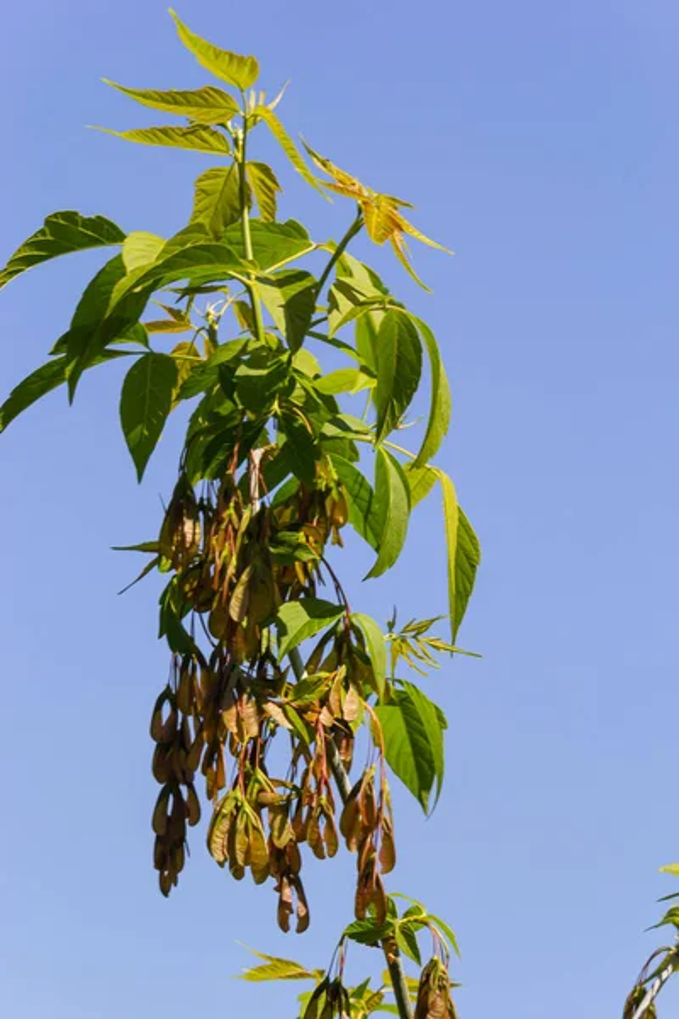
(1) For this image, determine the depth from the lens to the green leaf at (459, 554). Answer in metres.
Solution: 1.081 metres, roughly.
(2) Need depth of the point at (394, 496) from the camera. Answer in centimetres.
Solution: About 105.3 centimetres.
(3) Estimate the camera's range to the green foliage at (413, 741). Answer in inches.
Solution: About 42.1 inches.
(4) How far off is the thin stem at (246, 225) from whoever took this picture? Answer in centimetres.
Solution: Approximately 107.0 centimetres.
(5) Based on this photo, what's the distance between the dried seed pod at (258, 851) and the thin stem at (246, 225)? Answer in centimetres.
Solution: ~30.7 centimetres
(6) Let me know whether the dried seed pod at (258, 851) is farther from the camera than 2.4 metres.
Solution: no
